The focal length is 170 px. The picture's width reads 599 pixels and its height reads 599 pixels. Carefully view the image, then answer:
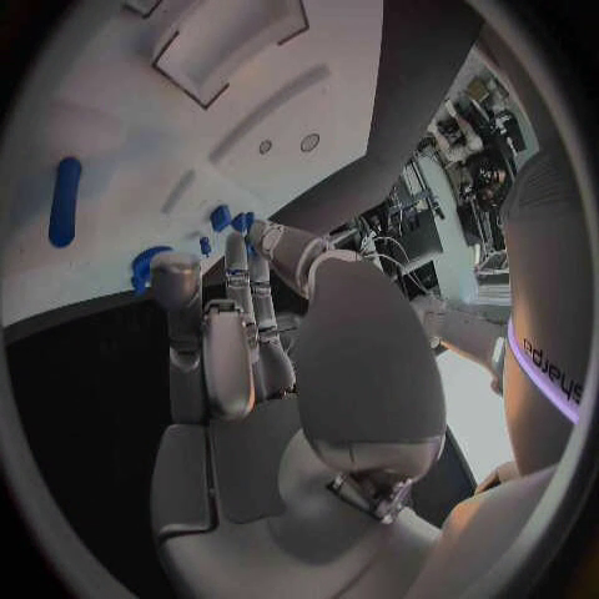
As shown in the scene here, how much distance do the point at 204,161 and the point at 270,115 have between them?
0.062 m

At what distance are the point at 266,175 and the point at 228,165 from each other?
0.050 metres

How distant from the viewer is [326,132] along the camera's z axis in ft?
0.470

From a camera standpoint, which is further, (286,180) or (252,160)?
(286,180)

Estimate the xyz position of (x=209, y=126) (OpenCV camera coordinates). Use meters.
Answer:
(-0.061, -0.098, 0.085)

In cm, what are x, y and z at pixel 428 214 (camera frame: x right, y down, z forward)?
(116.6, -59.4, 111.5)

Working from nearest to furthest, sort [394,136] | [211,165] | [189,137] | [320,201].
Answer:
[189,137]
[211,165]
[394,136]
[320,201]

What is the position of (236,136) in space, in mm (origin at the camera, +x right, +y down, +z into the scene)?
(-46, -104, 105)

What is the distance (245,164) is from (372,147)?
0.205m

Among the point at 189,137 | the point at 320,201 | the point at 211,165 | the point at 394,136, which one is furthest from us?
the point at 320,201

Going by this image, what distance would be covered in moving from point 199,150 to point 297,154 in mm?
102

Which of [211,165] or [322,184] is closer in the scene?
[211,165]

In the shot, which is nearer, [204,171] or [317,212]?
[204,171]

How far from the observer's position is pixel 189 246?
0.210 meters

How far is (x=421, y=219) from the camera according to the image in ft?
3.829

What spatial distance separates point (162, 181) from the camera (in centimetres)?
10.0

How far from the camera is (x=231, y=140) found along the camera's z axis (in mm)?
106

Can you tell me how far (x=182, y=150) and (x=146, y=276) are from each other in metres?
0.157

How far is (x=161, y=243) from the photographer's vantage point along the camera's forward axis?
166 millimetres

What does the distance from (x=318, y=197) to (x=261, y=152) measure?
7.81 inches

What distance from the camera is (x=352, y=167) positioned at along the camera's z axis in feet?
0.807

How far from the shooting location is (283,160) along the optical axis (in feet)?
0.513

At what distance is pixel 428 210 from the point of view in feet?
3.633
